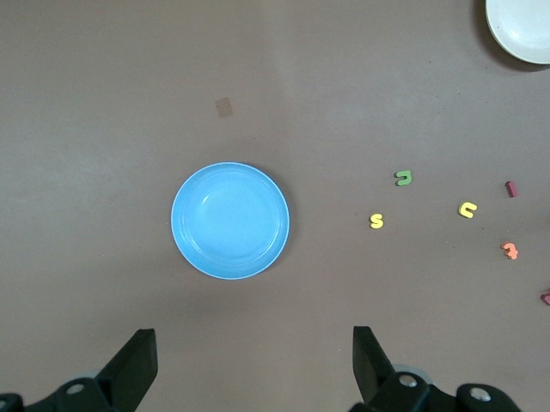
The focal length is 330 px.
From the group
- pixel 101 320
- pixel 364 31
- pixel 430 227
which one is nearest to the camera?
pixel 364 31

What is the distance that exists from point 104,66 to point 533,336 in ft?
2.894

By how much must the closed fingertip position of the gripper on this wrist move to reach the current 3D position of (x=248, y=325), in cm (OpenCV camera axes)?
(-4.2, 14.8, 43.9)

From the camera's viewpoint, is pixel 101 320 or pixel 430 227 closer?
pixel 430 227

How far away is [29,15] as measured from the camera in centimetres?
54.6

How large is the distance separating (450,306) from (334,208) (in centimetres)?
27.5

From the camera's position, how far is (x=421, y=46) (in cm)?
53.6

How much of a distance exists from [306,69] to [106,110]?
344mm

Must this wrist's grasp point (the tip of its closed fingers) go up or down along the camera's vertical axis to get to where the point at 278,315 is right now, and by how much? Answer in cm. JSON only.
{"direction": "down", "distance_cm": 12.8}

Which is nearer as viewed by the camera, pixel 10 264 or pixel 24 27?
pixel 24 27

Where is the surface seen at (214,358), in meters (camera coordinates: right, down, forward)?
(-0.117, 0.275, 0.613)

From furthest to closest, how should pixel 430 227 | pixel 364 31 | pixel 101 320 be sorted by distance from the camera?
1. pixel 101 320
2. pixel 430 227
3. pixel 364 31

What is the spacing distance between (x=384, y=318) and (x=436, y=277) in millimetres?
117

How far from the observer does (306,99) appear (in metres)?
0.551

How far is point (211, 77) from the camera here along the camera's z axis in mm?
550

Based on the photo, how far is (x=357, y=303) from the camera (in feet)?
1.946

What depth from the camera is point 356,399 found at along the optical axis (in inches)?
24.28

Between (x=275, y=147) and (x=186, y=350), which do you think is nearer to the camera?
(x=275, y=147)

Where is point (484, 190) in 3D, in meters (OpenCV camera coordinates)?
(0.352, -0.032, 0.563)

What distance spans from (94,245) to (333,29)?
55.4 cm

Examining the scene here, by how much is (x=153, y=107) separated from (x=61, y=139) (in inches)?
6.76

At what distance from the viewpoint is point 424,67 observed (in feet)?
1.773

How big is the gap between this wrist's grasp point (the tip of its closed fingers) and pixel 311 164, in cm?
42.9

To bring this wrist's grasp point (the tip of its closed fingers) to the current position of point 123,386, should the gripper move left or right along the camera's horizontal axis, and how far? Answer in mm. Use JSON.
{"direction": "left", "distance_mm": 45}

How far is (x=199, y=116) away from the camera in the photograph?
559mm

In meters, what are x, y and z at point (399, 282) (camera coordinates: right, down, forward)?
(0.215, 0.129, 0.587)

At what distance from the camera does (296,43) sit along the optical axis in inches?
21.28
